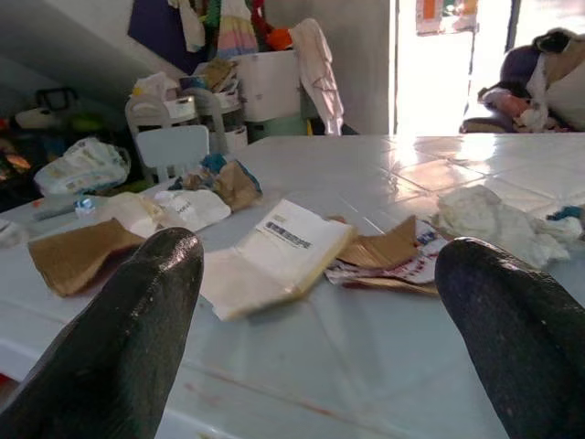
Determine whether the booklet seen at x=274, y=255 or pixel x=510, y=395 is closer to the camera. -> pixel x=510, y=395
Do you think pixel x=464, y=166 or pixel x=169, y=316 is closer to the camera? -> pixel x=169, y=316
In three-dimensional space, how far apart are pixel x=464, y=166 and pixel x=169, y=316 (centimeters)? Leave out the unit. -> 59.3
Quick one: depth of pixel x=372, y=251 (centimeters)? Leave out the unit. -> 32.9
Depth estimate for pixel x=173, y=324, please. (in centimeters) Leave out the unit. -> 7.8
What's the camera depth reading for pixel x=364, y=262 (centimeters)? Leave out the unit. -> 31.5
